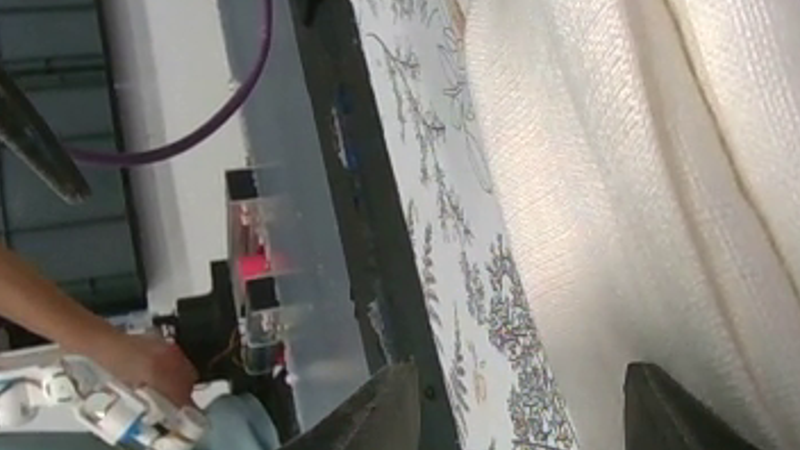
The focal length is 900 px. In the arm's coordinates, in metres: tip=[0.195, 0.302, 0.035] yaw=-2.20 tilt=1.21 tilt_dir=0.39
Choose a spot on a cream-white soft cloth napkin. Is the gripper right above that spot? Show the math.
Cream-white soft cloth napkin: pixel (703, 228)
Going straight down, the gripper lands at: (604, 369)
Offset right in the picture ≈ 0.030 m
Offset up in the picture ≈ 0.035 m
Picture right, in the arm's axes = (cos(yaw), sin(yaw)) = (cos(-2.20), sin(-2.20)) = (-0.589, -0.808)
Picture up, in the arm's axes = (-sin(yaw), cos(yaw)) = (0.808, -0.589)
Move = offset right * picture right + offset up * picture up = 0.030 * (-0.589, -0.808) + 0.035 * (0.808, -0.589) = (0.011, -0.045) m
Goal = tip + move = (0.195, 0.302) + (0.011, -0.045) = (0.206, 0.257) m
Length of the move = sqrt(0.011^2 + (-0.045)^2) = 0.046 m
Lined up (within 0.02 m)? 0.046 >= 0.02, so no
